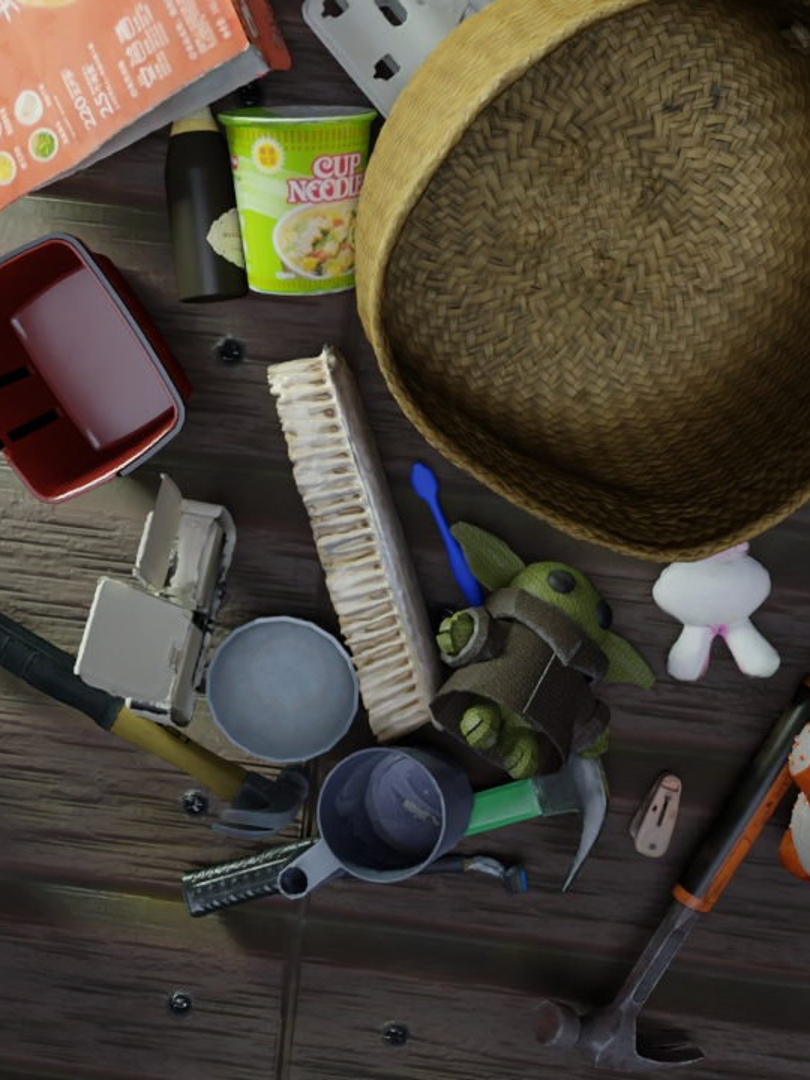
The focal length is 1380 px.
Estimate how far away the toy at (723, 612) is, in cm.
92.5
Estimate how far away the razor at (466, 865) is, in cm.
99.9
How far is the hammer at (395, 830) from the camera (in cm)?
97.7
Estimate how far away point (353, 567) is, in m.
0.883
